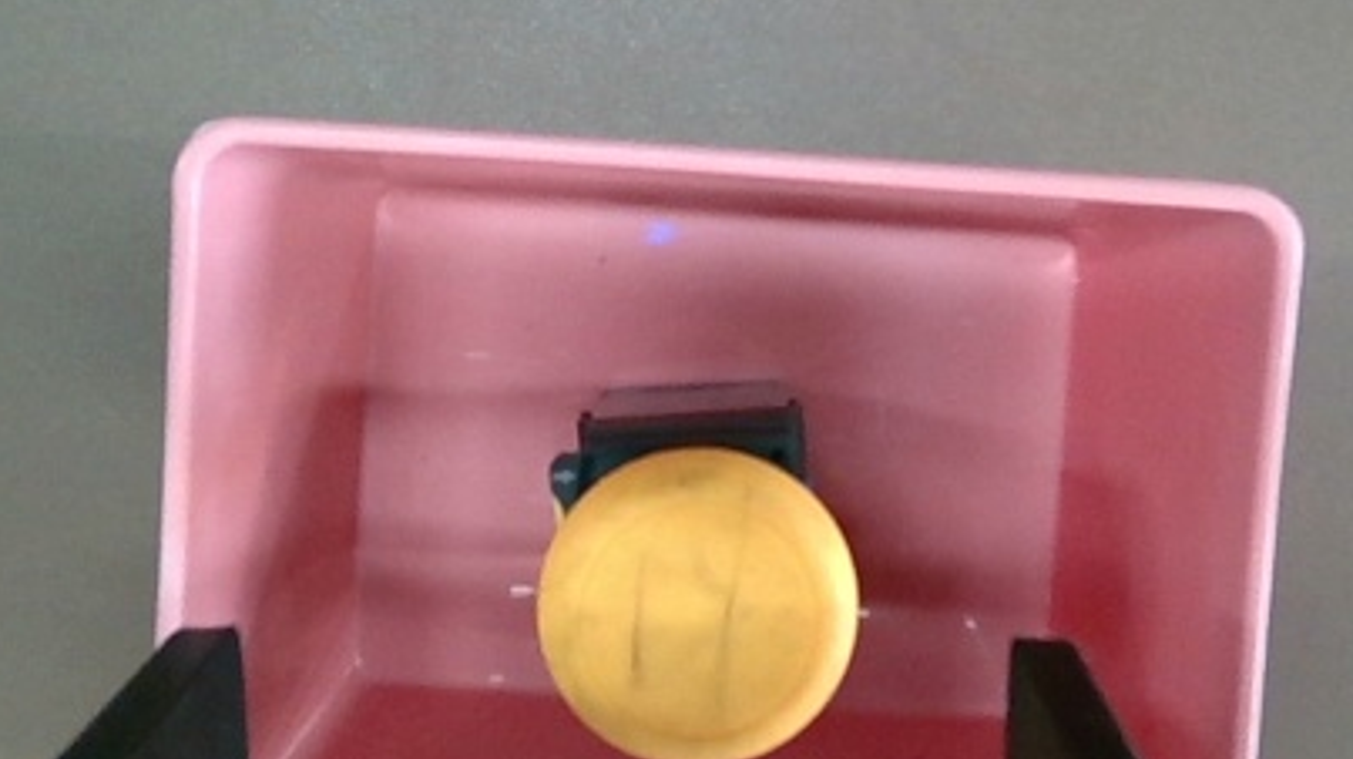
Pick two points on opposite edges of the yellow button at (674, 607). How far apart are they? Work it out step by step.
Actual size ≈ 3.8 cm
Edge pixels: (538, 607), (857, 607)
Apparent size = 857 − 538 = 319 px
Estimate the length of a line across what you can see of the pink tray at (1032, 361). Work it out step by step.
Actual size ≈ 14.5 cm
Edge pixels: (161, 535), (1267, 601)
Apparent size = √((1267 − 161)² + (601 − 535)²) = 1108 px
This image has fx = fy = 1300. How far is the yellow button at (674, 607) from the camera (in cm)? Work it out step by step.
Depth = focal length × actual size / apparent size = 1300 × 3.8 / 319 = 15.5 cm
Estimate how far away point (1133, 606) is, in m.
0.206
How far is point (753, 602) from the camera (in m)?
0.153
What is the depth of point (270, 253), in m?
0.183
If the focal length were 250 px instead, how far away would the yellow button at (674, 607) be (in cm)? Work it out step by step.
Depth = focal length × actual size / apparent size = 250 × 3.8 / 319 = 3.0 cm
